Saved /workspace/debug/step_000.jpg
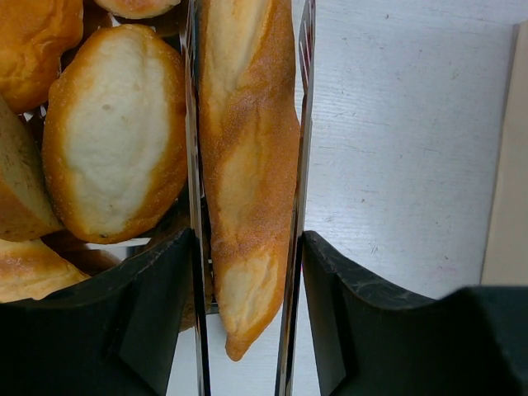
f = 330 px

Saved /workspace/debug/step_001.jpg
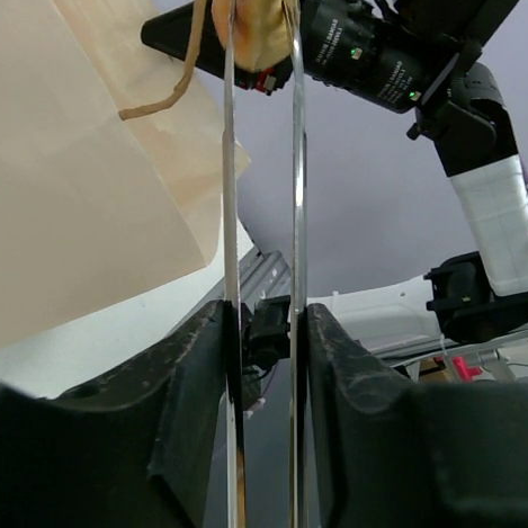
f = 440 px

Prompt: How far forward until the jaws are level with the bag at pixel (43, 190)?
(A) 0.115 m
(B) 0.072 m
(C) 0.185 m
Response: (A)

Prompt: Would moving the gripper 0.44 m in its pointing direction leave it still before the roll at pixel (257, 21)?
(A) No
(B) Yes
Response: (A)

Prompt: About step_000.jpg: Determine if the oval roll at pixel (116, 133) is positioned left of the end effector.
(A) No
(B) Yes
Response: (B)

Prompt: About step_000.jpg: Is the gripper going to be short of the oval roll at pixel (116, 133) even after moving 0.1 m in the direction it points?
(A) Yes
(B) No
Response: (B)

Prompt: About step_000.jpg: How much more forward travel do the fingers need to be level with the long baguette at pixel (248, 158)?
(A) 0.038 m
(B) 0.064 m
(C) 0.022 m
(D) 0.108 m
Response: (B)

